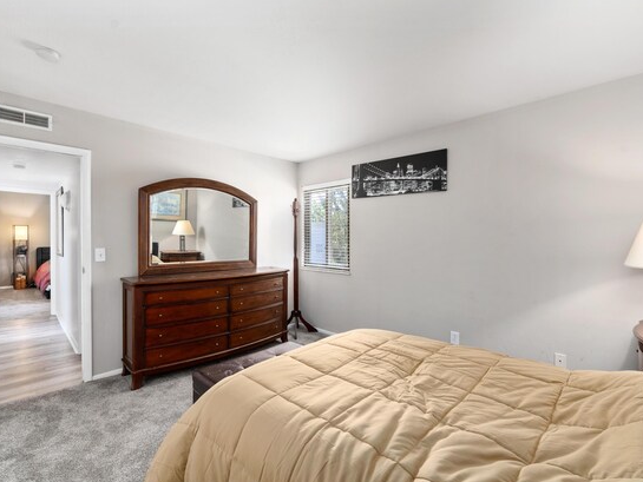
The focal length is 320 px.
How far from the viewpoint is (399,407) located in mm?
1190

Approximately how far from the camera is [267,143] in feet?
12.5

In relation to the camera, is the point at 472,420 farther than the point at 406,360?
No

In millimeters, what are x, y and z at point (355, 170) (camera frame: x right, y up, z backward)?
(435, 891, -4005)

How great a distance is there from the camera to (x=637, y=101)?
221 centimetres

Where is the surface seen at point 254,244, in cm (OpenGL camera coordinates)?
(-88, -5, -424)

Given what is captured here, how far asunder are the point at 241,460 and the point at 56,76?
2785mm

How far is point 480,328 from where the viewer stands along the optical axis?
116 inches

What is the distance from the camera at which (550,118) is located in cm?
255

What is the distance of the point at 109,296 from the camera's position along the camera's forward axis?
312cm

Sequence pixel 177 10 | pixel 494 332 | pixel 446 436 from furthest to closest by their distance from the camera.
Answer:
pixel 494 332, pixel 177 10, pixel 446 436

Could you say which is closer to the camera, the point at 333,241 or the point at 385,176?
the point at 385,176

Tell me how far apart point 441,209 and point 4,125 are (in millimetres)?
3841

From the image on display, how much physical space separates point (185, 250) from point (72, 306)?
179 centimetres

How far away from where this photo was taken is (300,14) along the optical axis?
165cm

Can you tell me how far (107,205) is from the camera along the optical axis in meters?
3.10

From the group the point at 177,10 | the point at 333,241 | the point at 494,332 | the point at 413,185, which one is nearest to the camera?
the point at 177,10

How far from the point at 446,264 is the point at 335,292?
159 centimetres

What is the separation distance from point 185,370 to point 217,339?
1.36ft

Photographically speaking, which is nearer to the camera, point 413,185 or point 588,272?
point 588,272

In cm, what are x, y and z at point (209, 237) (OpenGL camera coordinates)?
(-133, 4, -383)

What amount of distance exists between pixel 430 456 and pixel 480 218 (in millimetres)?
2485

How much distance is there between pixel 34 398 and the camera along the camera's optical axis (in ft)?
8.65
